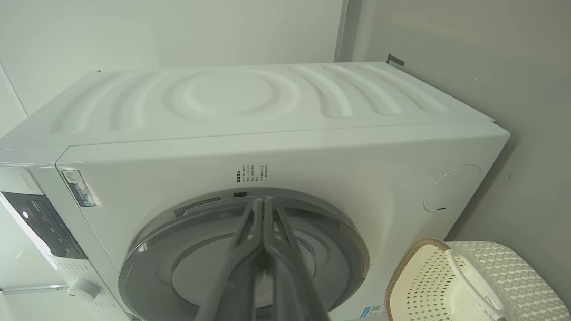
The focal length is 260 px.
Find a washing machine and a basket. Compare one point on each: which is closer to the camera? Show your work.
Washing machine: at (125, 175), depth: about 34.8 cm
Basket: at (446, 317), depth: about 57.5 cm
Compare the depths: 34.8 < 57.5
Answer: washing machine
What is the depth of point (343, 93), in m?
0.529
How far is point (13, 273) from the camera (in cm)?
123.6
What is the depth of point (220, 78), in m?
0.575
